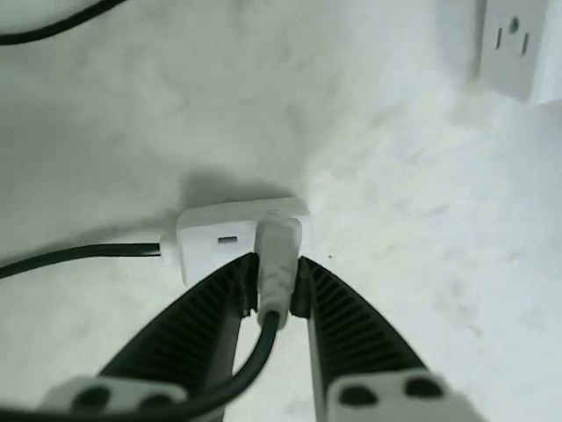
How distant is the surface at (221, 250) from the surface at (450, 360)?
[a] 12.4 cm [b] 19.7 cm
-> a
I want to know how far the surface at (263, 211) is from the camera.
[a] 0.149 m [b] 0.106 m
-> a
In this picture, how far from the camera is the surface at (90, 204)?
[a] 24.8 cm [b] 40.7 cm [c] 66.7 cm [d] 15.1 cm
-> d
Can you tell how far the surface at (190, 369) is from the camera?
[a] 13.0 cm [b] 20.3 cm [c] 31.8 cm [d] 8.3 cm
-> d
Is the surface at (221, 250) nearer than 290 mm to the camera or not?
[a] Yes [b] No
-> a
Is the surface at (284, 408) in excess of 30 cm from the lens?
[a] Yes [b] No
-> b
